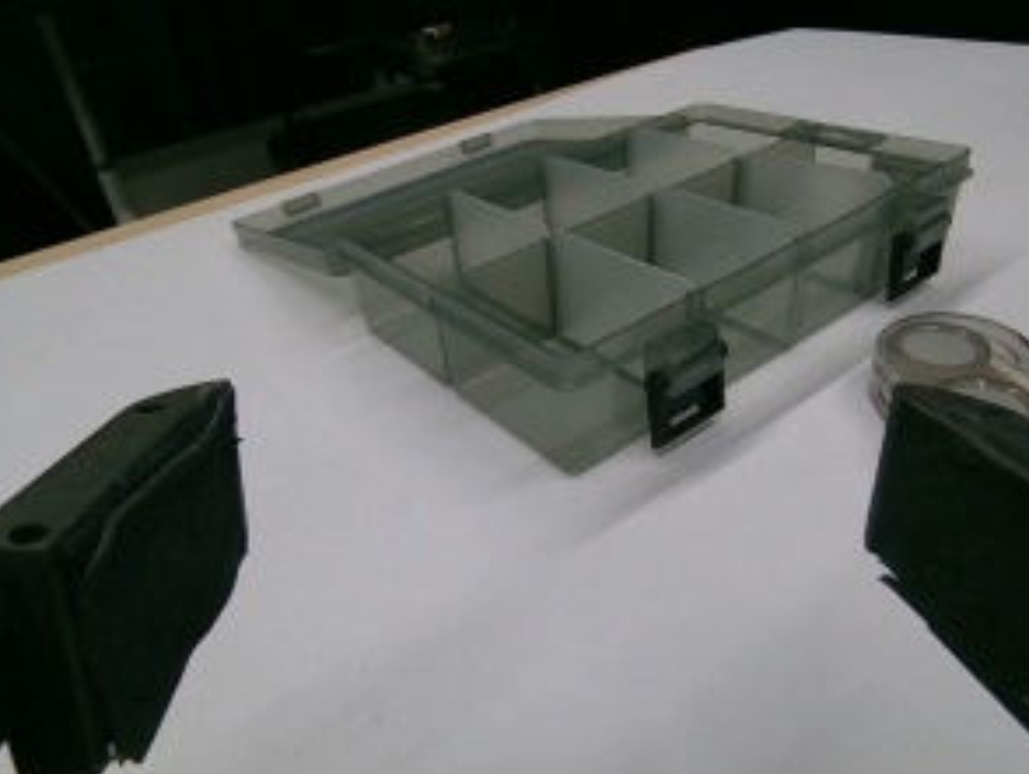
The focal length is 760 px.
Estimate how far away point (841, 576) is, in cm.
17.2
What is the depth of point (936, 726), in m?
0.141
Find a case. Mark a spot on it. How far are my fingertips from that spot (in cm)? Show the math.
Where the fingertips would meet: pixel (573, 464), depth ≈ 11.2 cm
Case: pixel (600, 257), depth ≈ 23.5 cm
Ahead = object depth - fingertip depth = 23.5 - 11.2 = 12.3 cm
Right of the fingertips ≈ 2.0 cm
Down from the fingertips ≈ -5.7 cm
Straight-line distance = √(ahead² + right² + down²) = √(12.3² + 2.0² + (-5.7)²) = 13.7 cm
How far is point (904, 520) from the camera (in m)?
0.078
